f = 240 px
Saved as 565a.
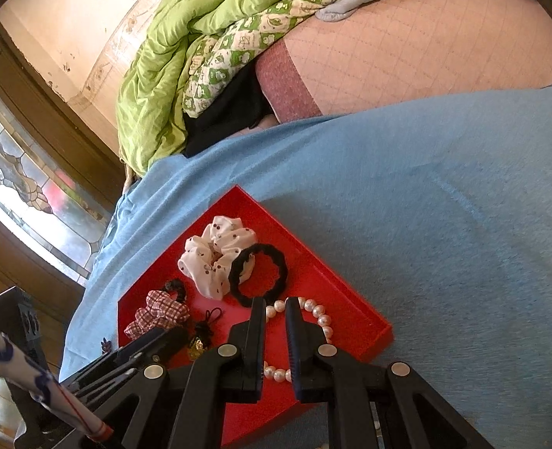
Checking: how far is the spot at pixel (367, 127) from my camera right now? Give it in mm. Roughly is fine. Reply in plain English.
It's 298 millimetres away.
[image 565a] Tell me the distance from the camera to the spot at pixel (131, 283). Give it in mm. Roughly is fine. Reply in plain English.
It's roughly 339 millimetres from the lens.
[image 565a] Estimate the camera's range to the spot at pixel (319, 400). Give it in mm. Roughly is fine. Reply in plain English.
Somewhere near 59 millimetres.
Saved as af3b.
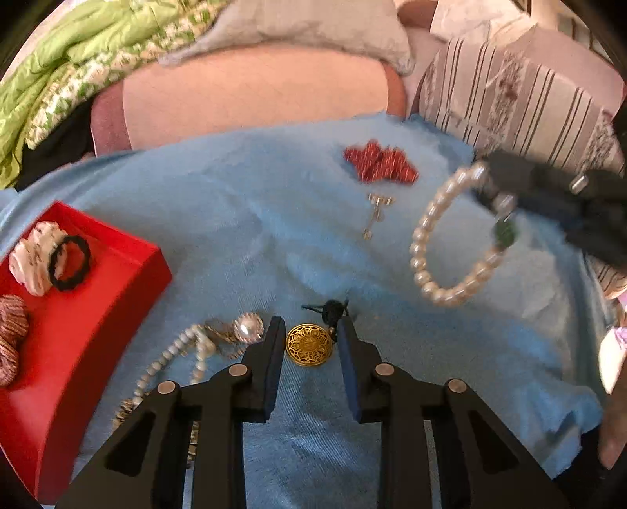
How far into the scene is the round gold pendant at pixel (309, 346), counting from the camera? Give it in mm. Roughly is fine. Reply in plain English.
Its depth is about 121 millimetres.
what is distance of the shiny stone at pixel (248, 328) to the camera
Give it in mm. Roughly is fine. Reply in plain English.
Its depth is about 146 millimetres.
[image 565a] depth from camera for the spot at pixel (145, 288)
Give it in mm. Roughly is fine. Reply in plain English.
Approximately 285 millimetres.
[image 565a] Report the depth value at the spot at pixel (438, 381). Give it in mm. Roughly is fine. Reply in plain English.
Roughly 95 millimetres from the viewpoint.
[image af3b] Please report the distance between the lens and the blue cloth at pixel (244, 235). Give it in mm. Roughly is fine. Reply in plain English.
Roughly 207 millimetres from the viewpoint.
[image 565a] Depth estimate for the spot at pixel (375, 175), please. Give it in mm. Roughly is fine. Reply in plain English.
It's roughly 230 millimetres from the lens.
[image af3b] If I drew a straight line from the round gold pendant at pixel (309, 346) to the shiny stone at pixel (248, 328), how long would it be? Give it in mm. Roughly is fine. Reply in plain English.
I'd say 46 millimetres.
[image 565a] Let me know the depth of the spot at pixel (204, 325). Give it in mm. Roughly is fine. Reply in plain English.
Roughly 202 millimetres from the viewpoint.
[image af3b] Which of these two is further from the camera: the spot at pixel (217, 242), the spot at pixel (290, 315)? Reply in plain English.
That would be the spot at pixel (217, 242).
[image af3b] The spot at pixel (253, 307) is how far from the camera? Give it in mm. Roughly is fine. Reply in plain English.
161 millimetres or so.
